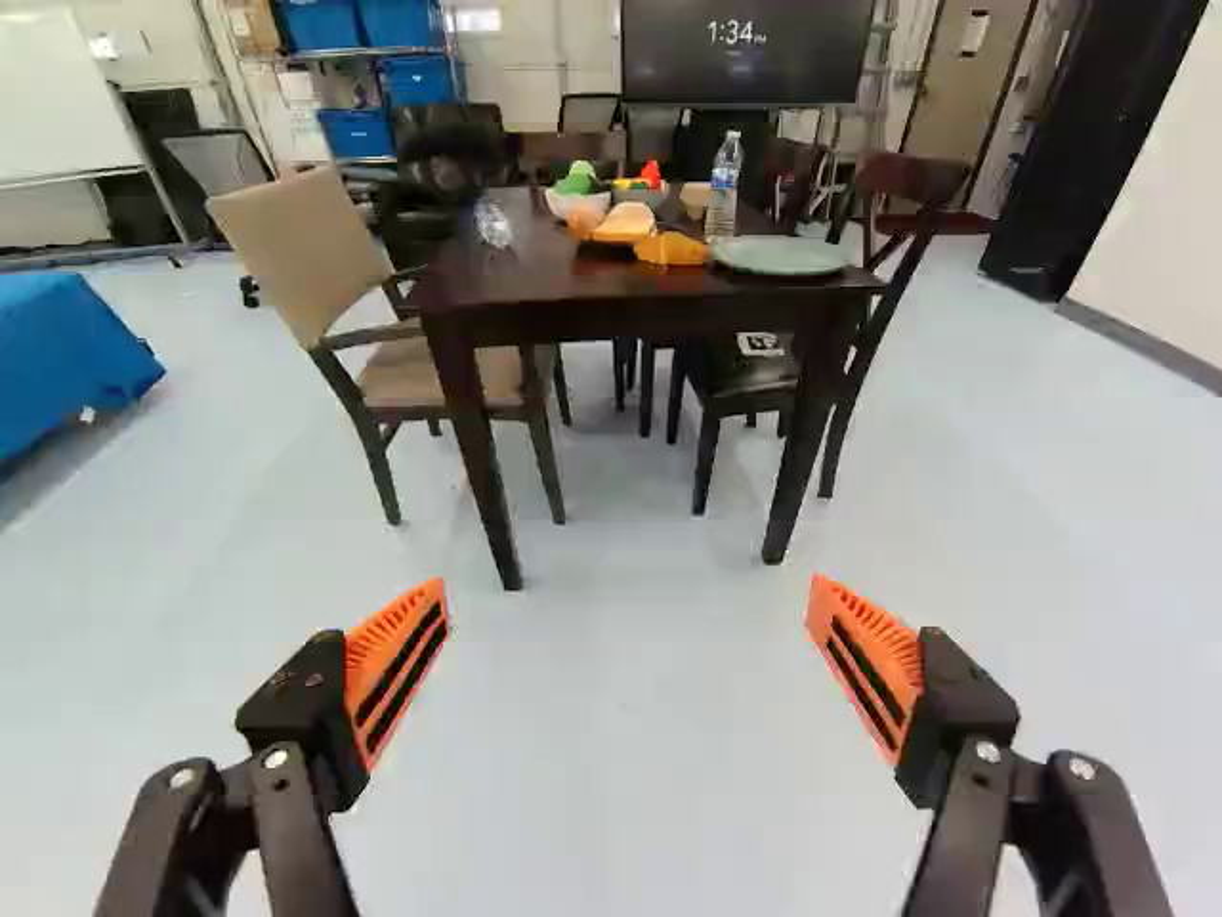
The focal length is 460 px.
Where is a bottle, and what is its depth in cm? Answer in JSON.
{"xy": [728, 167], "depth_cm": 86.5}
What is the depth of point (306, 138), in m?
3.14
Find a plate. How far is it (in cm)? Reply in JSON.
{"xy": [778, 256], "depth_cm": 81.0}
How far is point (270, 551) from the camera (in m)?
1.23
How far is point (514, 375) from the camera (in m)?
1.04
